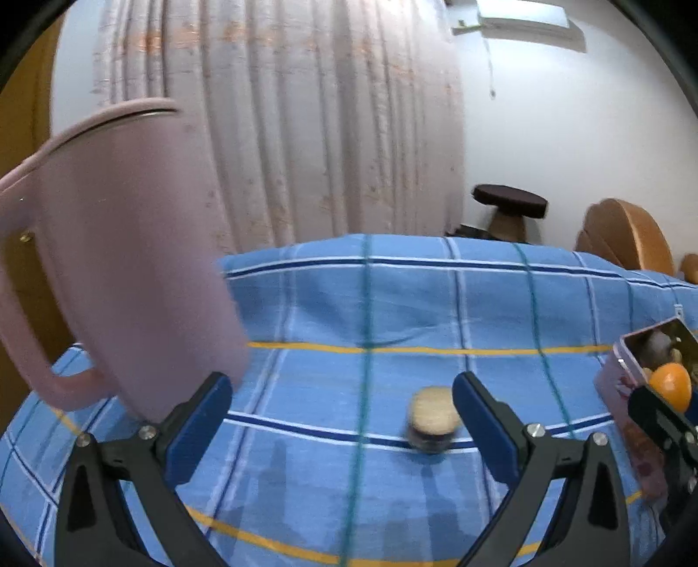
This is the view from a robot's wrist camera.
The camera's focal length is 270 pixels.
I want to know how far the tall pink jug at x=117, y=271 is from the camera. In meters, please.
Maybe 0.106 meters.

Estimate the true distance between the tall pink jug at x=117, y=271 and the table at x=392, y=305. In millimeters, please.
Close to 200 millimeters.

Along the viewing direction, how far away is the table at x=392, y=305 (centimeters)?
That's 22.0 centimeters.

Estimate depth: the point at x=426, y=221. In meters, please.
I'd estimate 1.848 meters.

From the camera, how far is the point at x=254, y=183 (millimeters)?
That's 758 millimeters.

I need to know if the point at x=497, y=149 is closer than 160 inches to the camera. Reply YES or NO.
YES.

